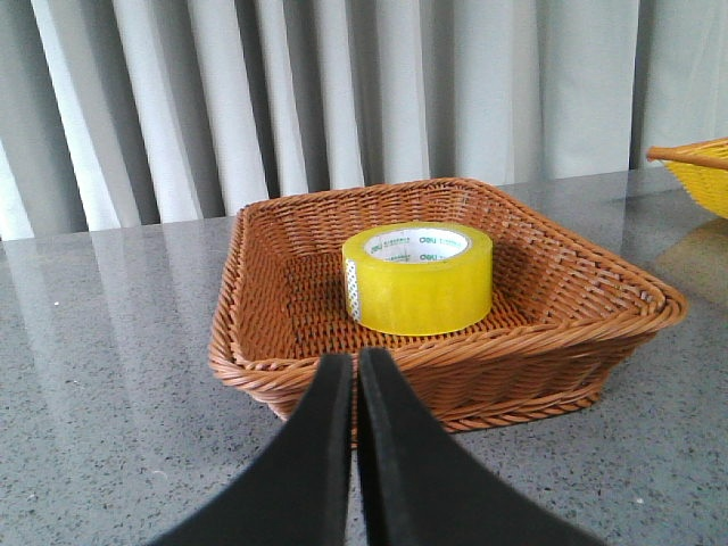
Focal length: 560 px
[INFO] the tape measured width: 103mm
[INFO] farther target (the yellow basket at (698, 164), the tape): The yellow basket
